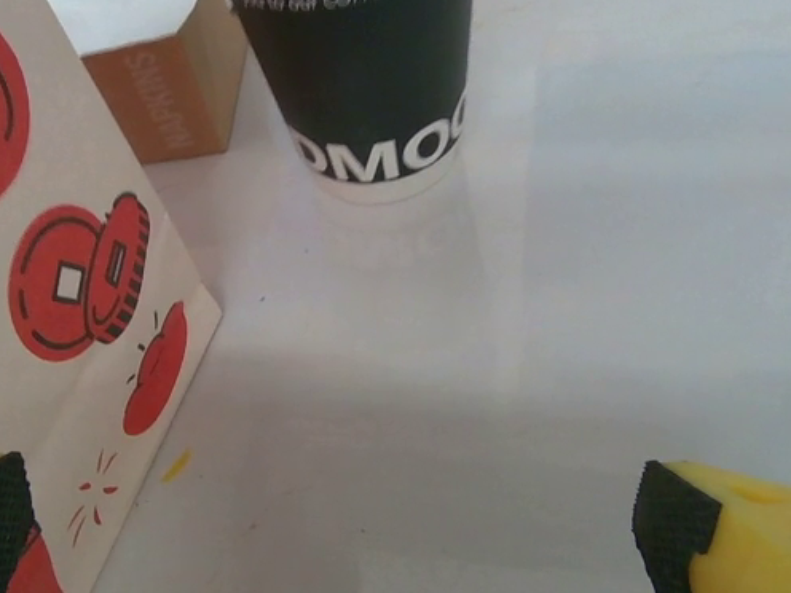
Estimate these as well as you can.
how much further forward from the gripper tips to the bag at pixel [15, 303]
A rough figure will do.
The bag: 4cm.

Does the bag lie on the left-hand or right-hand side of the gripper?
It's left for the bag.

